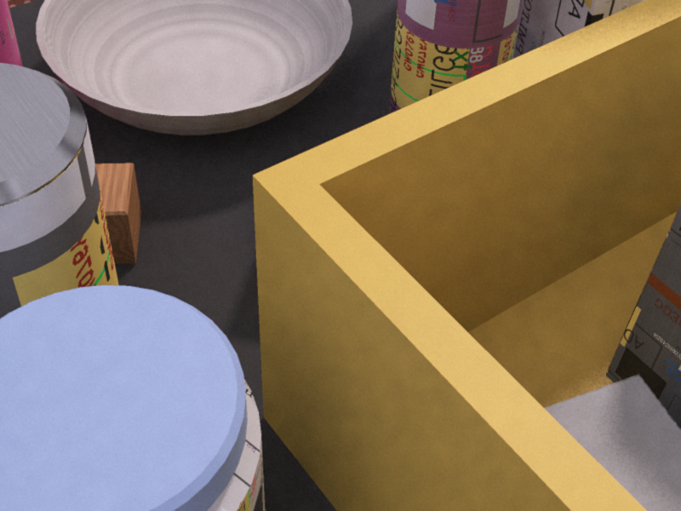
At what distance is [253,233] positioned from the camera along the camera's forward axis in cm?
44.4

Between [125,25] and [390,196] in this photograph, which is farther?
[125,25]

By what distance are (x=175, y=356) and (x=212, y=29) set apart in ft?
1.014

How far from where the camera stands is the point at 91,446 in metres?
0.245

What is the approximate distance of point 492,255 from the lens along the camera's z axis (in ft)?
1.243

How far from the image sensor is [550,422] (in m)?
0.238

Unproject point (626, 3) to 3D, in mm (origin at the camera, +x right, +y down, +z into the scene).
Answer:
(117, -103, 426)

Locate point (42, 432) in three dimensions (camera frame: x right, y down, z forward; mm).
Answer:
(-71, 42, 248)

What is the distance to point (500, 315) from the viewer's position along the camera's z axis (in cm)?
41.2

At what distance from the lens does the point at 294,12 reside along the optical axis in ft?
1.728

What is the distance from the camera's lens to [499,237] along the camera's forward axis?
0.373 metres

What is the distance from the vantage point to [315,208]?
0.932 feet

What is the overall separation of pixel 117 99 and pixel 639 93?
0.246 metres

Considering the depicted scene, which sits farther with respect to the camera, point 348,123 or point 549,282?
point 348,123

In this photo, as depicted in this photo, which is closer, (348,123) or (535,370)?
(535,370)

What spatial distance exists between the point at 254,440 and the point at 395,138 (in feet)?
0.321

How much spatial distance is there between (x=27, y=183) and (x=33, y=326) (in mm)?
43
